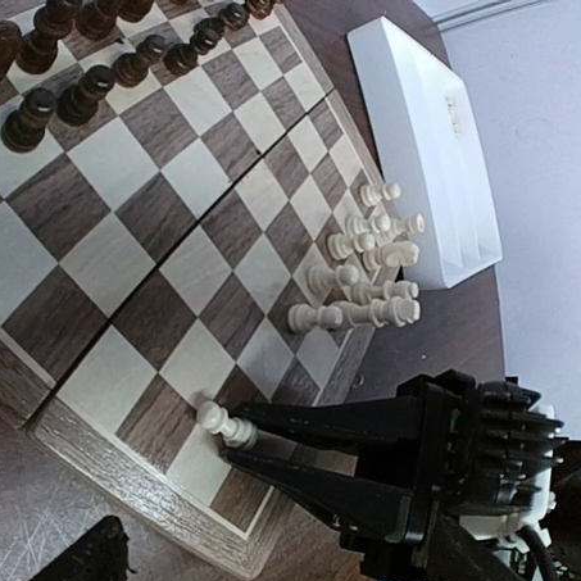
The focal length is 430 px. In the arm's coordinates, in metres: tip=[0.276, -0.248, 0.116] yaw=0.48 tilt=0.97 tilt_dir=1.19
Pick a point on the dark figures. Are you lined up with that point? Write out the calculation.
Dark figures: at (45, 64)
Where the gripper would land if it went straight down: (118, 481)
Gap right in the image ~ -0.052 m
Gap up in the image ~ 0.152 m
Image right, in the arm's axes = (cos(yaw), sin(yaw)) = (cos(0.48), sin(0.48)) = (0.887, 0.462)
Image up, in the arm's axes = (-sin(yaw), cos(yaw)) = (-0.462, 0.887)
Move = gap right * image right + gap up * image up = -0.052 * (0.887, 0.462) + 0.152 * (-0.462, 0.887) = (-0.116, 0.111) m
New position = tip + move = (0.276, -0.248) + (-0.116, 0.111) = (0.160, -0.137) m
Distance to move = sqrt((-0.116)**2 + 0.111**2) = 0.161 m
Lined up (within 0.02 m)? 0.161 >= 0.02, so no
